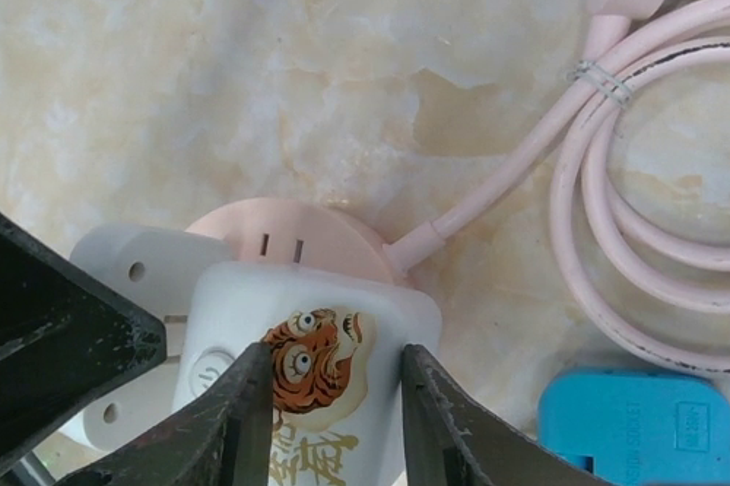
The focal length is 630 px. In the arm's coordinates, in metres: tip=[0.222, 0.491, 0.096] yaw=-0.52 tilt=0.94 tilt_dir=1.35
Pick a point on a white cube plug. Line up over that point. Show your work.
White cube plug: pixel (323, 305)
Going straight down, the gripper lands at: (341, 358)
Offset right in the picture ≈ -0.003 m
Offset up in the picture ≈ 0.012 m
Picture right, in the arm's axes = (cos(yaw), sin(yaw)) = (cos(-0.52), sin(-0.52)) = (0.868, -0.497)
Picture up, in the arm's axes = (-sin(yaw), cos(yaw)) = (0.497, 0.868)
Move = offset right · picture right + offset up · picture up = -0.003 · (0.868, -0.497) + 0.012 · (0.497, 0.868) = (0.003, 0.012) m
Goal = tip + move = (0.222, 0.491) + (0.003, 0.012) = (0.225, 0.503) m
Distance to move = √(0.003² + 0.012²) = 0.012 m
Lined up before moving (within 0.02 m)? 0.012 < 0.02, so yes
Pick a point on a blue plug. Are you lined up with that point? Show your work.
Blue plug: pixel (637, 428)
Going straight down, the gripper lands at: (341, 358)
Offset right in the picture ≈ 0.066 m
Offset up in the picture ≈ -0.025 m
Picture right, in the arm's axes = (cos(yaw), sin(yaw)) = (cos(-0.52), sin(-0.52)) = (0.868, -0.497)
Picture up, in the arm's axes = (-sin(yaw), cos(yaw)) = (0.497, 0.868)
Move = offset right · picture right + offset up · picture up = 0.066 · (0.868, -0.497) + (-0.025) · (0.497, 0.868) = (0.045, -0.055) m
Goal = tip + move = (0.222, 0.491) + (0.045, -0.055) = (0.267, 0.436) m
Distance to move = √(0.045² + (-0.055)²) = 0.071 m
Lined up (within 0.02 m)? 0.071 ≥ 0.02, so no
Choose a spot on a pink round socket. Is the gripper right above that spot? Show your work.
Pink round socket: pixel (286, 226)
Going straight down, the gripper lands at: (341, 358)
Offset right in the picture ≈ -0.041 m
Offset up in the picture ≈ 0.035 m
Picture right, in the arm's axes = (cos(yaw), sin(yaw)) = (cos(-0.52), sin(-0.52)) = (0.868, -0.497)
Picture up, in the arm's axes = (-sin(yaw), cos(yaw)) = (0.497, 0.868)
Move = offset right · picture right + offset up · picture up = -0.041 · (0.868, -0.497) + 0.035 · (0.497, 0.868) = (-0.018, 0.051) m
Goal = tip + move = (0.222, 0.491) + (-0.018, 0.051) = (0.204, 0.542) m
Distance to move = √((-0.018)² + 0.051²) = 0.054 m
Lined up (within 0.02 m)? 0.054 ≥ 0.02, so no
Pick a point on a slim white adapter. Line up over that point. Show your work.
Slim white adapter: pixel (120, 257)
Going straight down, the gripper lands at: (341, 358)
Offset right in the picture ≈ -0.062 m
Offset up in the picture ≈ 0.024 m
Picture right, in the arm's axes = (cos(yaw), sin(yaw)) = (cos(-0.52), sin(-0.52)) = (0.868, -0.497)
Picture up, in the arm's axes = (-sin(yaw), cos(yaw)) = (0.497, 0.868)
Move = offset right · picture right + offset up · picture up = -0.062 · (0.868, -0.497) + 0.024 · (0.497, 0.868) = (-0.042, 0.052) m
Goal = tip + move = (0.222, 0.491) + (-0.042, 0.052) = (0.180, 0.543) m
Distance to move = √((-0.042)² + 0.052²) = 0.067 m
Lined up before moving (within 0.02 m)? 0.067 ≥ 0.02, so no
